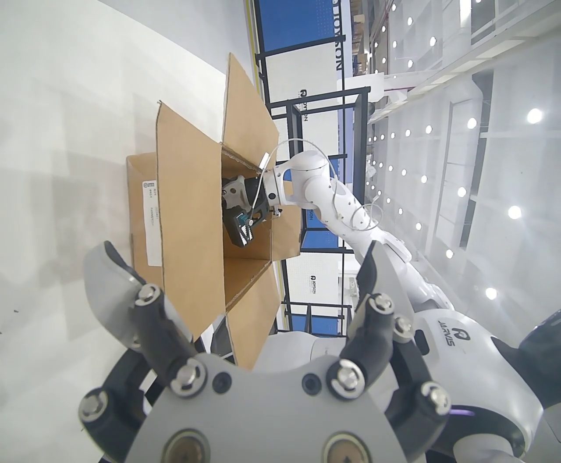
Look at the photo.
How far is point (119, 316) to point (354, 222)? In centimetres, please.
They're about 43 centimetres apart.
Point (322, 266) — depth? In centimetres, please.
The camera is 353 centimetres from point (322, 266).
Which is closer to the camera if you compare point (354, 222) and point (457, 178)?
I'd say point (354, 222).
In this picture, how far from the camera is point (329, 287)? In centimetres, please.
That's 365 centimetres.
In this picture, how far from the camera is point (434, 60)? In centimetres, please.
It's 368 centimetres away.
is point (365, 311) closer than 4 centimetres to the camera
No
